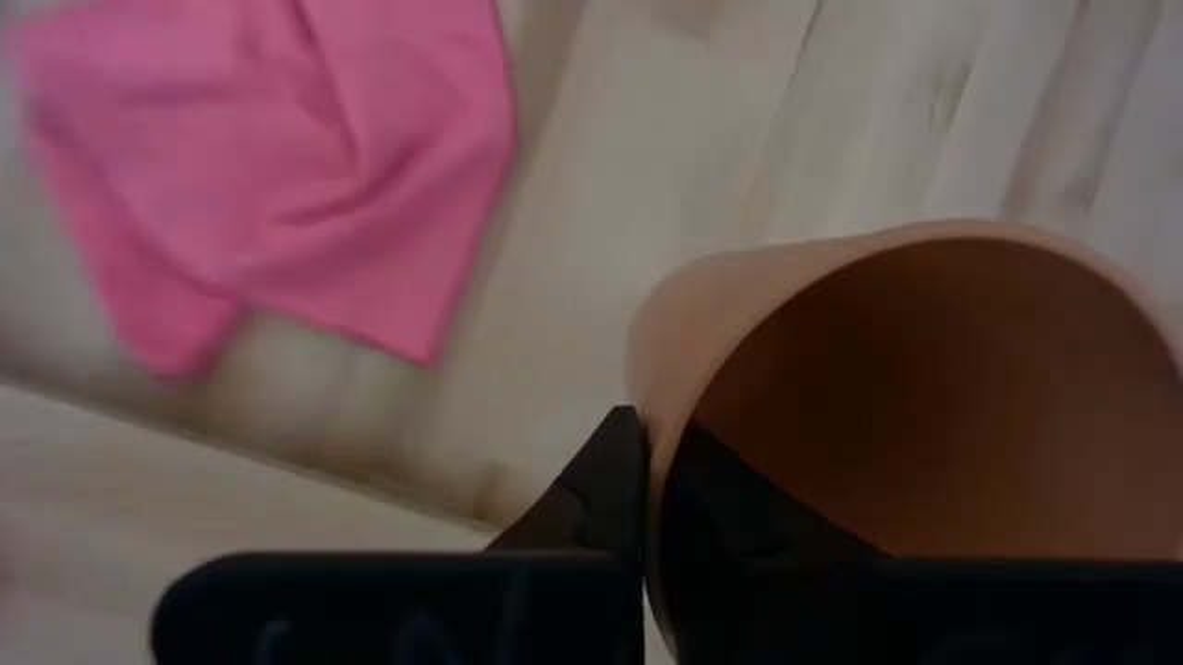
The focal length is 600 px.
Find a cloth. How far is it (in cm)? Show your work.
Location: (268, 135)
Edge pixels: (50, 188), (500, 188)
Apparent size = 500 − 50 = 450 px
Physical size ≈ 20.3 cm
Distance from the camera = focal length × physical size / apparent size = 600 × 20.3 / 450 = 27.1 cm
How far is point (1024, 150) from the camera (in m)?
0.330
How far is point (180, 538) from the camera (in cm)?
25.2
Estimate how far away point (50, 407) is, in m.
0.248
